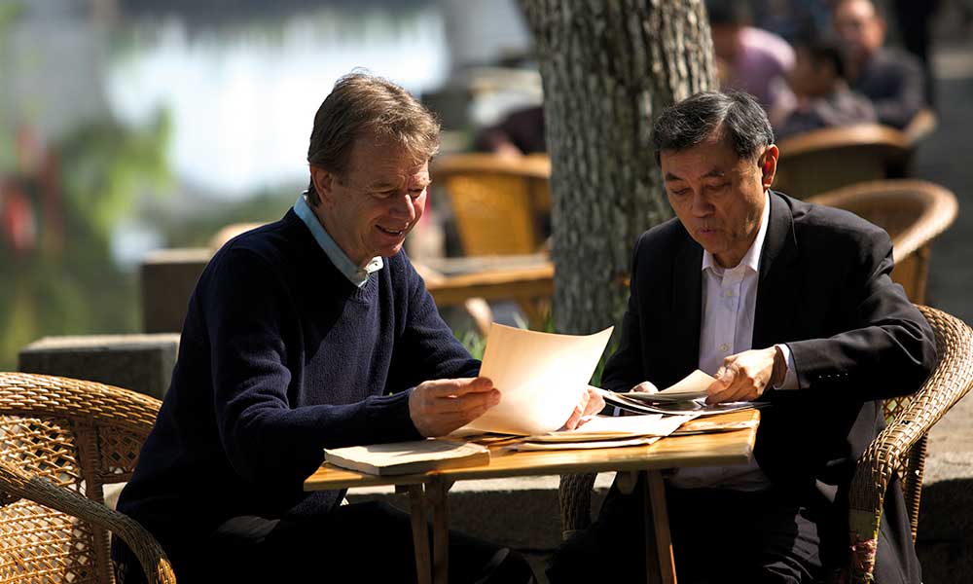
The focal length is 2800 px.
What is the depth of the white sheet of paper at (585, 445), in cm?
498.4
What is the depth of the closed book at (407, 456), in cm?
484.0
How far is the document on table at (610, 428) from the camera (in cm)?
521.1
